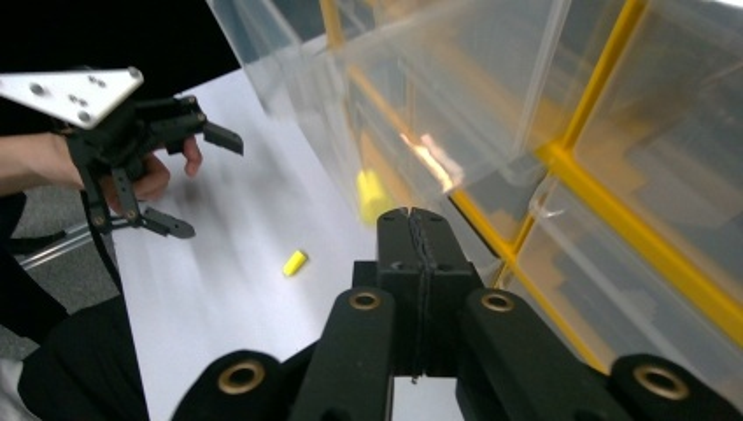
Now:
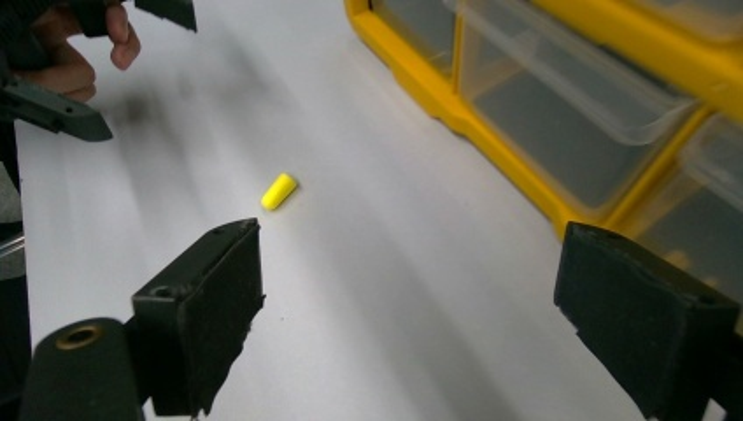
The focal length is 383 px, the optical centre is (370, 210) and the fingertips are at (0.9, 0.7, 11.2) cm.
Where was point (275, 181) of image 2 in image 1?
[292, 255]
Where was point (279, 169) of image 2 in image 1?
[295, 246]
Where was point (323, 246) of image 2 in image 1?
[323, 301]
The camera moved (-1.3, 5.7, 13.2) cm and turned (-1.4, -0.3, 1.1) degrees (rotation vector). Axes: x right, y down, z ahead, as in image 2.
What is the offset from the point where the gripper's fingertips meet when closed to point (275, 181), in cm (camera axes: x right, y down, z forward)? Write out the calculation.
Match in image 1: (292, 255)
Lens distortion: small
Corrected for the turn = (292, 255) rotated by (1.4, 0.3, -1.1) degrees = (295, 247)
Disparity in y = 247 - 181 = 66 px
Pixels from centre = 247 - 210 = 37 px
Depth = (focal length × move down - pixels from centre × move ahead) / disparity = (383 × 5.7 - 37 × 13.2) / 66 = (2183.1 - 488.4) / 66 = 1694.7 / 66 = 25.7 cm
Right of the camera = (x - centre x) × depth / focal length = (275 - 370) × 25.7 / 383 = -6.4 cm
Down from the camera = (y - centre y) × depth / focal length = (181 - 210) × 25.7 / 383 = -1.9 cm
From the fingertips = (right, down, depth) - fingertips = (-6.4, -1.9, 25.7) - (0.9, 0.7, 11.2) = (-7.3, -2.6, 14.5) cm
Is that point where the fingertips would close? no
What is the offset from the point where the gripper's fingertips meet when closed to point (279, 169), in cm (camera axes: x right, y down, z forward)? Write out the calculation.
Match in image 1: (295, 246)
Lens distortion: small
Corrected for the turn = (295, 246) rotated by (1.4, 0.3, -1.1) degrees = (298, 238)
Disparity in y = 238 - 169 = 69 px
Pixels from centre = 238 - 210 = 28 px
Depth = (focal length × move down - pixels from centre × move ahead) / disparity = (383 × 5.7 - 28 × 13.2) / 69 = (2183.1 - 369.6) / 69 = 1813.5 / 69 = 26.3 cm
Right of the camera = (x - centre x) × depth / focal length = (279 - 370) × 26.3 / 383 = -6.2 cm
Down from the camera = (y - centre y) × depth / focal length = (169 - 210) × 26.3 / 383 = -2.8 cm
From the fingertips = (right, down, depth) - fingertips = (-6.2, -2.8, 26.3) - (0.9, 0.7, 11.2) = (-7.1, -3.5, 15.1) cm
Is that point where the fingertips would close? no
